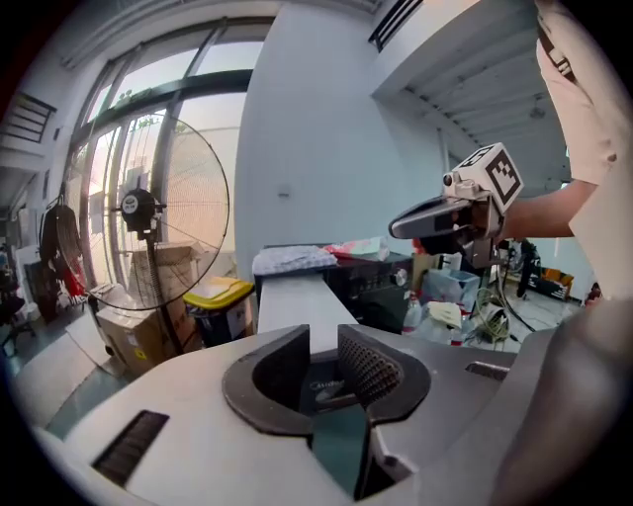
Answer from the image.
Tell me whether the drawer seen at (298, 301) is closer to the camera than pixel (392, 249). yes
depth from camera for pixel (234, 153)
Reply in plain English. 118.1 centimeters, roughly.
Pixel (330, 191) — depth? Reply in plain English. 116.6 centimeters.
